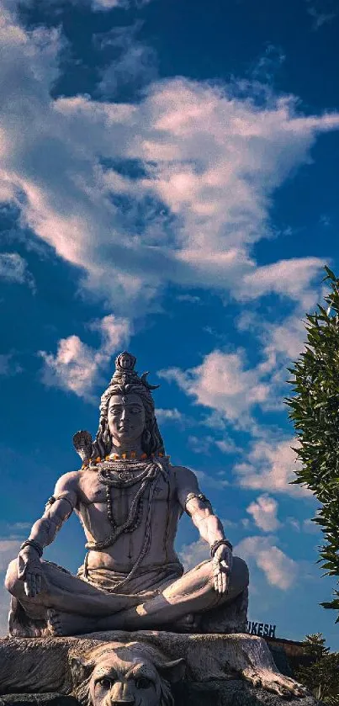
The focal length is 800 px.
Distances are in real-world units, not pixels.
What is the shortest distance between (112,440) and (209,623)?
2.90 meters

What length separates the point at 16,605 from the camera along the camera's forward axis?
8.39 meters

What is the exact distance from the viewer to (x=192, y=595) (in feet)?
26.8

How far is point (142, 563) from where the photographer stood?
29.9 ft

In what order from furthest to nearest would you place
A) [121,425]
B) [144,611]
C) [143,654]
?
1. [121,425]
2. [144,611]
3. [143,654]

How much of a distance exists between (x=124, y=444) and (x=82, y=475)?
70cm

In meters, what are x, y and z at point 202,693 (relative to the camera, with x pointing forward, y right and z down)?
(7.16, 0.29, 3.06)

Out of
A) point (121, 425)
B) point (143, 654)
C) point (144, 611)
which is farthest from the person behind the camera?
point (121, 425)

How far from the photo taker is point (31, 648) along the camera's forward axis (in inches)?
307

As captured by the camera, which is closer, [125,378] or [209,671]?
[209,671]

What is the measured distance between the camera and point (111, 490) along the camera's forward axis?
9500mm

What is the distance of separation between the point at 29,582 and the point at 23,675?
0.87 metres

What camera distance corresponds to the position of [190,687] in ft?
23.6

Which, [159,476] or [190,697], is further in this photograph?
[159,476]

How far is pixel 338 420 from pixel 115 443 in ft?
20.2

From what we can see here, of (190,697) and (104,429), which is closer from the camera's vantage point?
(190,697)

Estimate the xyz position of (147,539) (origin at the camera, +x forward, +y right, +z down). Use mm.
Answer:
(9250, -254, 2166)

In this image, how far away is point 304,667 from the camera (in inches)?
766

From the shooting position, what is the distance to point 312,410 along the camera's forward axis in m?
15.2

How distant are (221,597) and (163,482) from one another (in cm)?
185

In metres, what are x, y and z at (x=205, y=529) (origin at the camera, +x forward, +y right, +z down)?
(8.95, 0.41, 1.98)

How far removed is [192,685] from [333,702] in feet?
34.7

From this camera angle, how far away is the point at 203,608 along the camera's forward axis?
819cm
